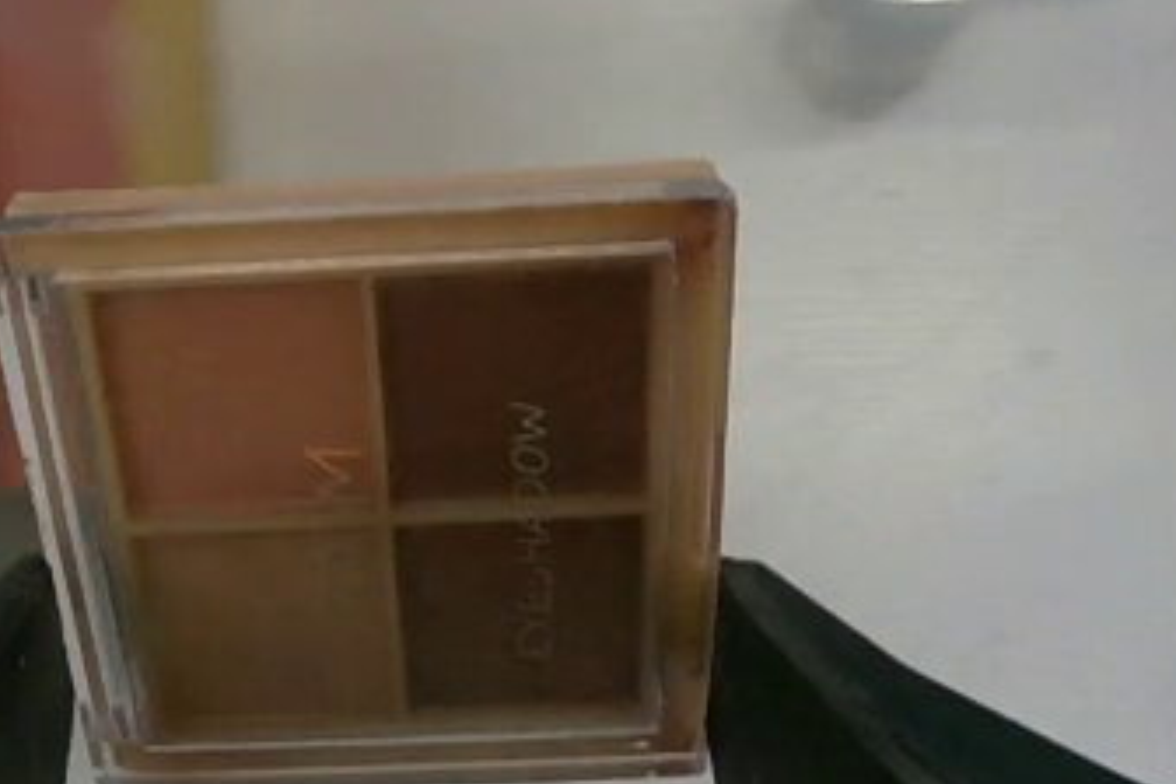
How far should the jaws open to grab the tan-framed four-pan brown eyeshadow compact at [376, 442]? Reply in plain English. For the tan-framed four-pan brown eyeshadow compact at [376, 442], the width is 6.3cm.
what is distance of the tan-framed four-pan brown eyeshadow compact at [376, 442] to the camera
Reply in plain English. The tan-framed four-pan brown eyeshadow compact at [376, 442] has a depth from the camera of 12.1cm.
